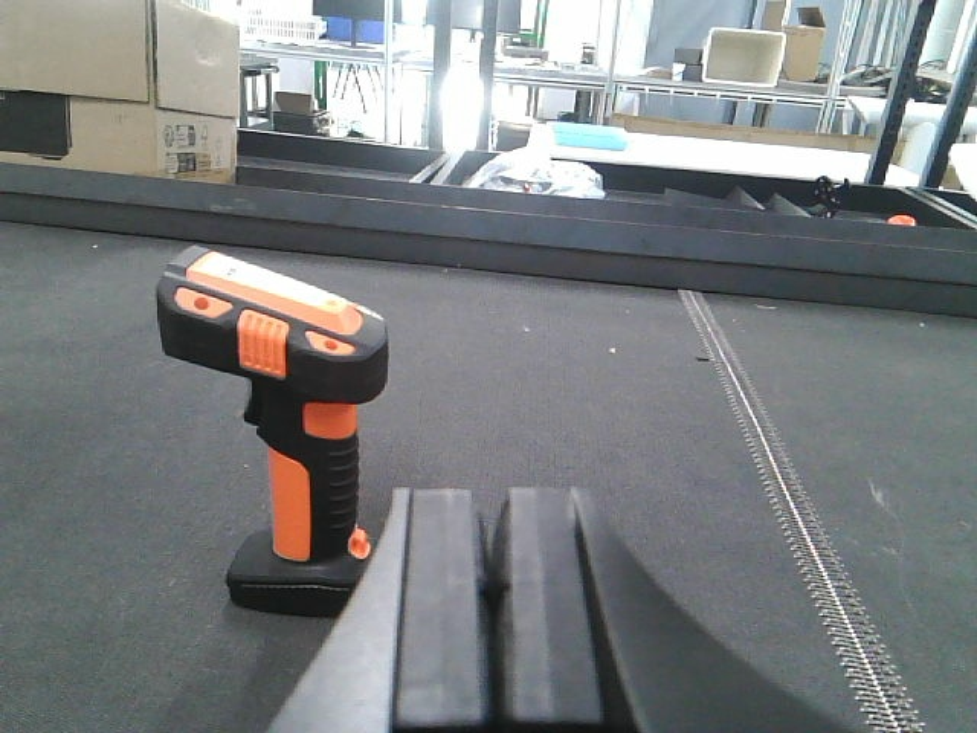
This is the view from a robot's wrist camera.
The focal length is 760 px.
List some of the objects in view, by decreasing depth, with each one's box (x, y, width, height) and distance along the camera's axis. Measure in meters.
1. clear plastic bag: [466, 148, 139, 51]; 1.679 m
2. cardboard box: [0, 98, 237, 85]; 0.970 m
3. orange black handheld scanner: [157, 247, 231, 368]; 0.334 m

